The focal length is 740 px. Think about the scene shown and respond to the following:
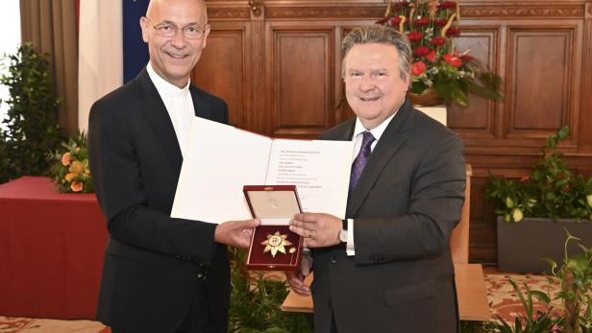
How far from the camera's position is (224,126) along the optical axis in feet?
7.46

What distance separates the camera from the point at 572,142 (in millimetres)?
5953

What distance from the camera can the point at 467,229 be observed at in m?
4.22

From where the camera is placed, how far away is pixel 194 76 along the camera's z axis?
624 centimetres

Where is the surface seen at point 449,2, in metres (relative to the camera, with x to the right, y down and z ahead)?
(1.11, -1.19, 5.36)

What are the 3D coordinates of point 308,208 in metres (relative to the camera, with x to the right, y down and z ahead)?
(0.04, 0.13, 2.21)

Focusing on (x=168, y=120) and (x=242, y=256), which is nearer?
(x=168, y=120)

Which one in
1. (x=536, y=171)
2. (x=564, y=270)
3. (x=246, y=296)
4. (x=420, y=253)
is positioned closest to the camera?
(x=420, y=253)

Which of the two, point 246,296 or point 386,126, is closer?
point 386,126

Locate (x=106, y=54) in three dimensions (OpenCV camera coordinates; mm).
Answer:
(-1282, -759, 5000)

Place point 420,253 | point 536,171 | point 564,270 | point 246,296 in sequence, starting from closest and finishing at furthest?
point 420,253 → point 564,270 → point 246,296 → point 536,171

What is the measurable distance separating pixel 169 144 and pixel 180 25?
0.38 meters

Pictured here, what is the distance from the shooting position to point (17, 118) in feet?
19.9

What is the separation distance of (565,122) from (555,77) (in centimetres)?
37

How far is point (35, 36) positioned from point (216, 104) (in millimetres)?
4170

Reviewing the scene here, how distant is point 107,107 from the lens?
2.30 metres

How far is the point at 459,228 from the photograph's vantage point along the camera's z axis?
4188 millimetres

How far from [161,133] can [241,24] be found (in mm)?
3972

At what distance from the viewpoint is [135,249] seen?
7.70ft

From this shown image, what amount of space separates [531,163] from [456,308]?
3.87 metres

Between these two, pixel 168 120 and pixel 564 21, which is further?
pixel 564 21

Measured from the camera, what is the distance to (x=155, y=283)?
236 centimetres

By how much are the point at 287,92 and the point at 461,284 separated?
9.40 feet
